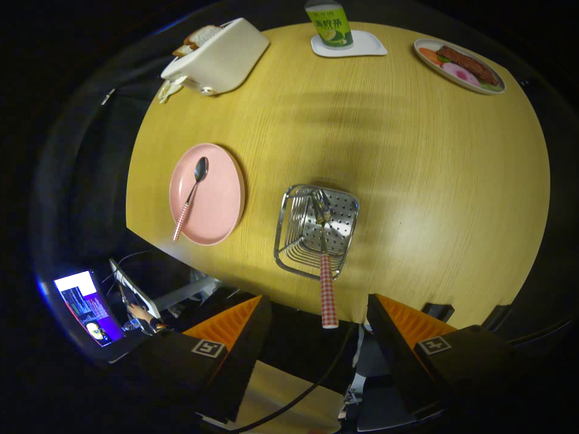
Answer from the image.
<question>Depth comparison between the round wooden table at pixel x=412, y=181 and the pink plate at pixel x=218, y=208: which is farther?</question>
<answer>The pink plate.</answer>
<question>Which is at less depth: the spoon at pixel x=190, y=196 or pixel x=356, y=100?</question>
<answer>Pixel x=356, y=100, by the look of it.</answer>
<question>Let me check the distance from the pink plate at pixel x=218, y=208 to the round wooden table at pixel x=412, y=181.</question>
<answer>That's roughly 32.6 cm.</answer>
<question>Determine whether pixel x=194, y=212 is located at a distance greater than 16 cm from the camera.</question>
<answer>yes</answer>
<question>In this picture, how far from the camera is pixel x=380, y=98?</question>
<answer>23.0 cm from the camera.</answer>
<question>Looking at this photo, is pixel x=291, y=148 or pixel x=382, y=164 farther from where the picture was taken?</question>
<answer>Pixel x=291, y=148, it's more distant.</answer>
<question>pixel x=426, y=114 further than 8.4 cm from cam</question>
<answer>yes</answer>
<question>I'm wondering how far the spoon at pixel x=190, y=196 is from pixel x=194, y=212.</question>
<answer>Best guess: 4.3 cm.</answer>
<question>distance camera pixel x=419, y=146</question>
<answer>Close to 21.7 cm.</answer>
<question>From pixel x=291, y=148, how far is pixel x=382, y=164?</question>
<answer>About 14.0 cm, straight-line.</answer>
